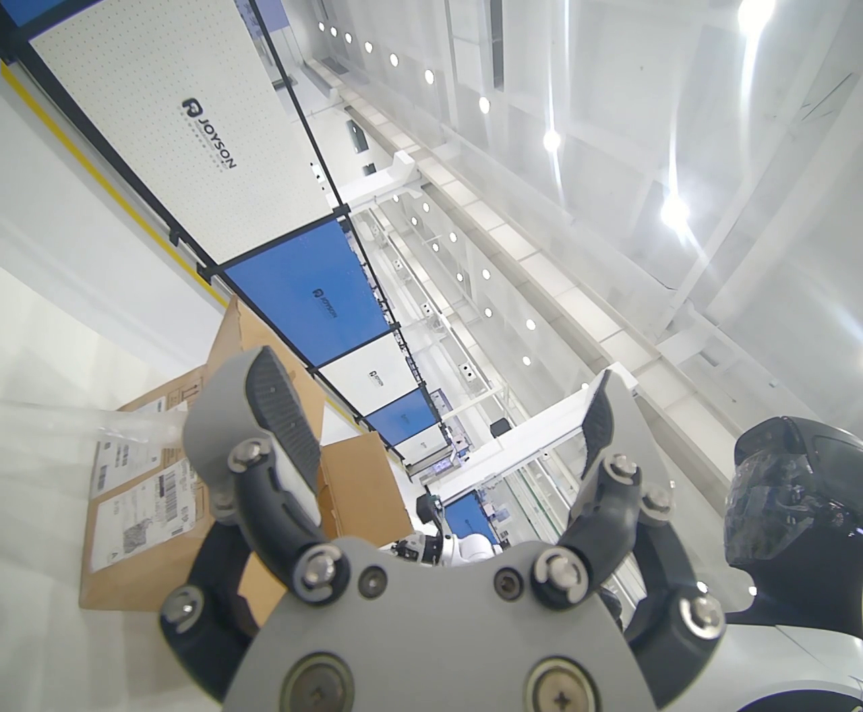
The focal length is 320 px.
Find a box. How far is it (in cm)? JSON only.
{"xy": [130, 570], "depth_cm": 29.1}
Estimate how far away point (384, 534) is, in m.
0.57
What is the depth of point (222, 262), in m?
2.33
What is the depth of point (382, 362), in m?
4.04
